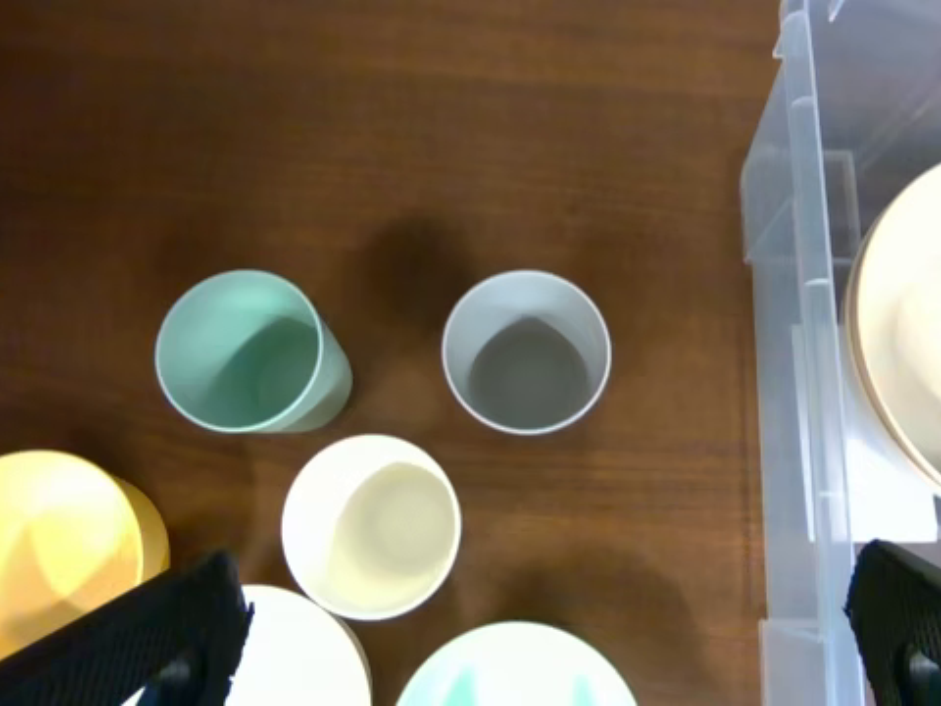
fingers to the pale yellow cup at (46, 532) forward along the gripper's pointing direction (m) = 0.197
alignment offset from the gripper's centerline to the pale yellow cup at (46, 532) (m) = 0.280 to the left, 0.169 down
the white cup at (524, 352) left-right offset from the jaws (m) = 0.018 to the left
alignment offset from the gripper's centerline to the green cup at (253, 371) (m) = 0.172 to the left, 0.096 down
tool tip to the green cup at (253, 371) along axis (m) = 0.250
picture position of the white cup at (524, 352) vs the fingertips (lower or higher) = higher
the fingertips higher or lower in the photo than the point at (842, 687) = higher
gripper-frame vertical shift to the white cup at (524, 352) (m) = 0.092 down
